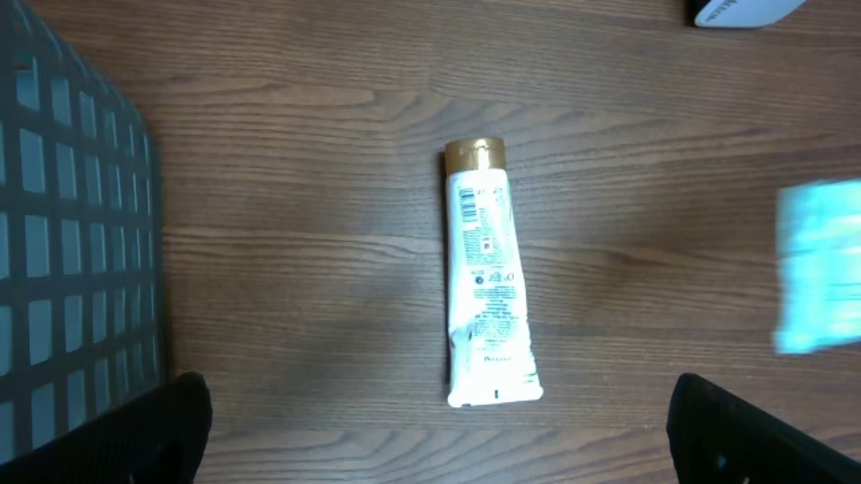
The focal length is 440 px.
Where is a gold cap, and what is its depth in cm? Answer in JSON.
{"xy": [476, 153], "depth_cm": 33.1}
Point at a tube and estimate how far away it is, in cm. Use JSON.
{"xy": [494, 374], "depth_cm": 34.0}
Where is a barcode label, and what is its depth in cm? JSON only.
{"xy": [467, 195], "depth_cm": 33.0}
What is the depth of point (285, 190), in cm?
35.6
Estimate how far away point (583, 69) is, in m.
0.391
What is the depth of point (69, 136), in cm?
21.1
